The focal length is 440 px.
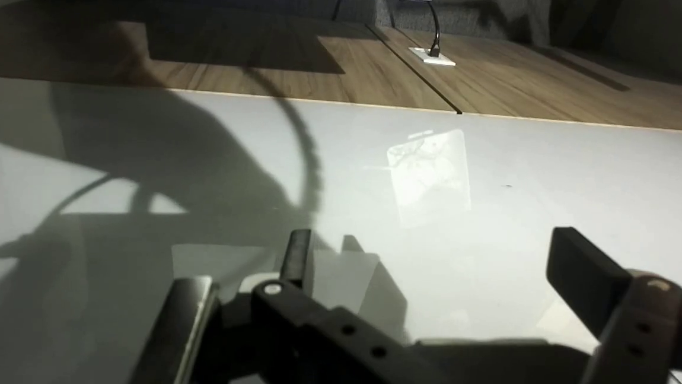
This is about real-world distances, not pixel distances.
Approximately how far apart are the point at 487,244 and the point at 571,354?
1.031 ft

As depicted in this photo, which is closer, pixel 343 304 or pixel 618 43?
pixel 343 304

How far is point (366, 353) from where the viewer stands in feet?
0.27

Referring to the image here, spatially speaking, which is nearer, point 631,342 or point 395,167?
point 631,342

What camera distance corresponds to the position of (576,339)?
30.0 cm

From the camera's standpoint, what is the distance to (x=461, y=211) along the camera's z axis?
43.9 cm

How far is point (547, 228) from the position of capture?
43.1 centimetres

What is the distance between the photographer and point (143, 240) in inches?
13.55

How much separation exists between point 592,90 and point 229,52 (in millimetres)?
828

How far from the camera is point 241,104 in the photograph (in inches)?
25.01

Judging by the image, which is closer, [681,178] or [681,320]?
[681,320]

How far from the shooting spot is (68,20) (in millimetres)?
961

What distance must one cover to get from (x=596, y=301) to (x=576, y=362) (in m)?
0.05

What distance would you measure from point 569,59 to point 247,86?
1.12 meters

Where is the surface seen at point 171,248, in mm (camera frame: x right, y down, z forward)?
(-131, 44, 339)

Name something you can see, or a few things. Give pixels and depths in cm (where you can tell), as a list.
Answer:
- black cable (437, 29)
- white plate (430, 57): 108.6 cm

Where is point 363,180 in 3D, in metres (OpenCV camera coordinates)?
(0.025, -0.013, 0.474)

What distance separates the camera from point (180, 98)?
626 mm
